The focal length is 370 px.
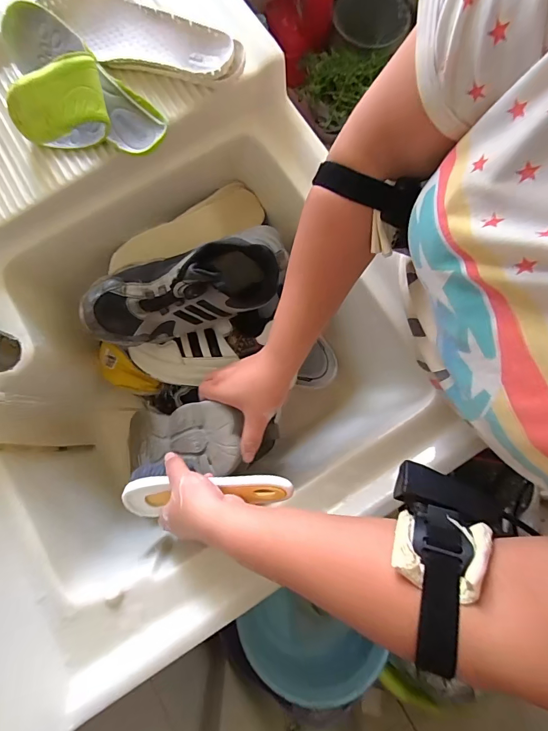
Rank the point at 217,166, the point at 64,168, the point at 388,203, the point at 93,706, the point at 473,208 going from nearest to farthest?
the point at 473,208 < the point at 388,203 < the point at 93,706 < the point at 64,168 < the point at 217,166

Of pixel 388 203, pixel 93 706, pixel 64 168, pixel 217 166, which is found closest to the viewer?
pixel 388 203

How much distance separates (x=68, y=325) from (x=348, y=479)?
42.4 centimetres

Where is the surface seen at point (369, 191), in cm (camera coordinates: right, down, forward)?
(7.5, -14.1, 30.0)

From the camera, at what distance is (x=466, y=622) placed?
233 millimetres

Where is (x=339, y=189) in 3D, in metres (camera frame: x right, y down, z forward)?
(0.051, -0.142, 0.299)

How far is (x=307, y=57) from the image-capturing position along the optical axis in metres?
1.42

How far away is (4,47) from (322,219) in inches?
18.13

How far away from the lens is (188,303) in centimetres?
45.7

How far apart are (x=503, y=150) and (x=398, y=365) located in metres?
0.30

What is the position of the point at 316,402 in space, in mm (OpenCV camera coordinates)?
(68, 60, 645)

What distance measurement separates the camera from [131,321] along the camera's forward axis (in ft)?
1.50

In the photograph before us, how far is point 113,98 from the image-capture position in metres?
0.40

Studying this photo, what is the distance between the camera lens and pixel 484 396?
25.6 centimetres

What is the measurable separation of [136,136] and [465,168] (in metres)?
0.35

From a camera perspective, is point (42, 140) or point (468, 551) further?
point (42, 140)

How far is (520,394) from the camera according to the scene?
0.754 feet

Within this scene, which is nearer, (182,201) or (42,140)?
(42,140)

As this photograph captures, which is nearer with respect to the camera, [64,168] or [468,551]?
[468,551]

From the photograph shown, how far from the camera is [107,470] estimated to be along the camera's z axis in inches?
22.27

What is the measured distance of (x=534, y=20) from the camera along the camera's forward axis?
7.07 inches

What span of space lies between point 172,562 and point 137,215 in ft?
1.39

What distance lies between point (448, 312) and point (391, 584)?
0.18 m
